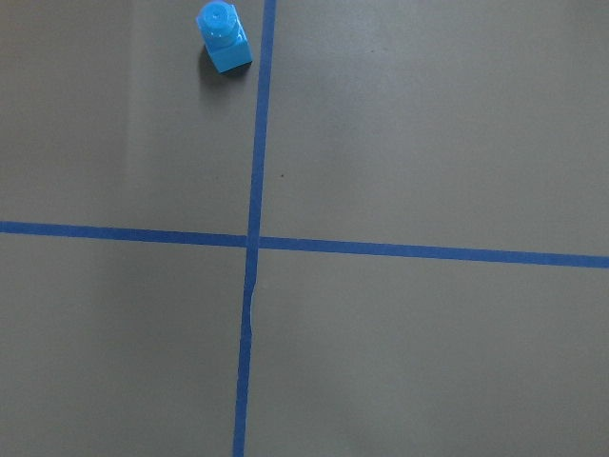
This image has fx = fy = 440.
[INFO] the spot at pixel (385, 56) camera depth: 37.2cm.
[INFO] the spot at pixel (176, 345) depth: 36.7cm.
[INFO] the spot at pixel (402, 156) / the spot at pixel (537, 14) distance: 16.7cm.
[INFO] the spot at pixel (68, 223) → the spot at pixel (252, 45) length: 21.5cm.
